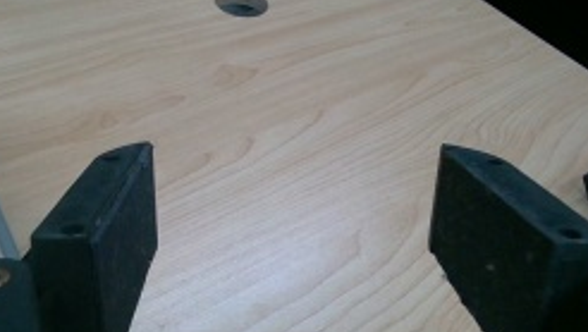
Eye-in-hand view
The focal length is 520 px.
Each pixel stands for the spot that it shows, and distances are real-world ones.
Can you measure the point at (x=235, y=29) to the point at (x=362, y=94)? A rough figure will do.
0.12 m.
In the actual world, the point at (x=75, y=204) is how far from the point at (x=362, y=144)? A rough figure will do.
0.31 m.
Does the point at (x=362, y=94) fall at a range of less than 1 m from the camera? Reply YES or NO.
YES.
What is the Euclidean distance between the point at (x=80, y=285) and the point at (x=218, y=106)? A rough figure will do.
0.31 m.
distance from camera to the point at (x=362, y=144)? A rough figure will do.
0.38 m.
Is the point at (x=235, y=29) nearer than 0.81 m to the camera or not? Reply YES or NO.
YES.
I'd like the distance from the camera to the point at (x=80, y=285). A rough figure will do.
0.07 m.
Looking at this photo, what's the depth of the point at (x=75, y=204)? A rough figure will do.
0.08 m.
